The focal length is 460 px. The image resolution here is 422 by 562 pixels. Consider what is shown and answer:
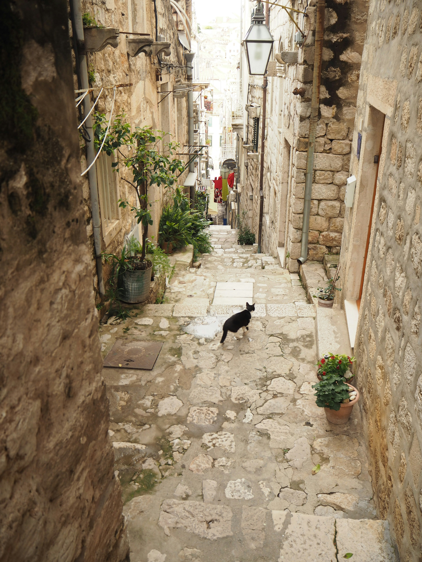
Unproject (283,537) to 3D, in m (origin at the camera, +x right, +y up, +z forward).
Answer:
(0.40, -1.44, 2.56)

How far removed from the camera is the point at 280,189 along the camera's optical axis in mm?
8359

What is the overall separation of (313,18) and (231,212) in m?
19.4

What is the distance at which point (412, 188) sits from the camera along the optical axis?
7.95 ft

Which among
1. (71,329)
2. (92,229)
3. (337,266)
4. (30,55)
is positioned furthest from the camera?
(337,266)

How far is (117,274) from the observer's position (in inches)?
219

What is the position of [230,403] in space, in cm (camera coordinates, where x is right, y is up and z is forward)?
(17, -107, 398)

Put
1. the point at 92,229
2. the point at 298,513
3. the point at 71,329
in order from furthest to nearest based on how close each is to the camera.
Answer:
the point at 92,229 → the point at 298,513 → the point at 71,329

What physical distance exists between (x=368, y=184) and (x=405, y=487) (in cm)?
283

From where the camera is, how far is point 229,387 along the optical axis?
13.8ft

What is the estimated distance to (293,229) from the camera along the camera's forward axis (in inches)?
279

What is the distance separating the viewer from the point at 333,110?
639 centimetres

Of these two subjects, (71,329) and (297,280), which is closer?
(71,329)

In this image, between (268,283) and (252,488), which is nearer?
(252,488)

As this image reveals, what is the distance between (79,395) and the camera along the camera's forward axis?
175cm

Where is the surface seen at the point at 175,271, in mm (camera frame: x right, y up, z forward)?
(-593, 154, 7730)

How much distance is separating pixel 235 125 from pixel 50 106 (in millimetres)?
15455

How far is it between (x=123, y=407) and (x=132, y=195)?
3.58m

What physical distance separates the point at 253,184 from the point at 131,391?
10.8 m

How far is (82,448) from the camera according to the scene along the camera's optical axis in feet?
5.91

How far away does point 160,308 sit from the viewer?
18.8 ft

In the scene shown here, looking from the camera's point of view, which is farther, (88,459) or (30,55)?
(88,459)

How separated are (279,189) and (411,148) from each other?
611 cm
